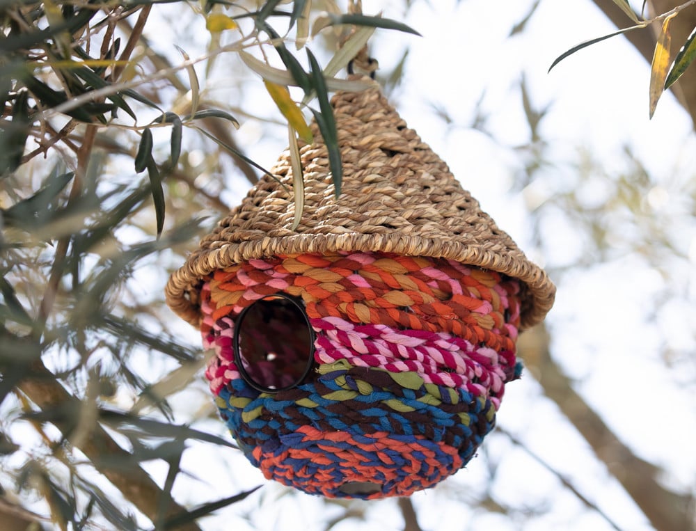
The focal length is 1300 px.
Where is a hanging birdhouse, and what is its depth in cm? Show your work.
Position in the image: (361, 314)
Endpoints: (347, 495), (378, 89)
Apparent size = sqrt((378 - 347)^2 + (495 - 89)^2) = 407 px
Actual size ≈ 22.0 cm
Depth = focal length * actual size / apparent size = 1300 * 22.0 / 407 = 70.3 cm
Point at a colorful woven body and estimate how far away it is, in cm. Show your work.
Position in the image: (367, 369)
Endpoints: (211, 381), (515, 358)
Apparent size = sqrt((515 - 211)^2 + (381 - 358)^2) = 305 px
Actual size ≈ 16.2 cm
Depth = focal length * actual size / apparent size = 1300 * 16.2 / 305 = 69.0 cm
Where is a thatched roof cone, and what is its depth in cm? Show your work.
Position in the image: (363, 211)
Endpoints: (202, 241), (486, 214)
Apparent size = sqrt((486 - 202)^2 + (241 - 214)^2) = 285 px
Actual size ≈ 15.7 cm
Depth = focal length * actual size / apparent size = 1300 * 15.7 / 285 = 71.6 cm
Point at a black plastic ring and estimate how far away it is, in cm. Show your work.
Position in the image: (239, 353)
Endpoints: (259, 390), (286, 293)
Apparent size = sqrt((286 - 259)^2 + (390 - 293)^2) = 101 px
Actual size ≈ 5.6 cm
Depth = focal length * actual size / apparent size = 1300 * 5.6 / 101 = 72.1 cm
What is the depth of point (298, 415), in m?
0.691
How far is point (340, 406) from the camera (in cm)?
67.9
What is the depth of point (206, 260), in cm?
70.6
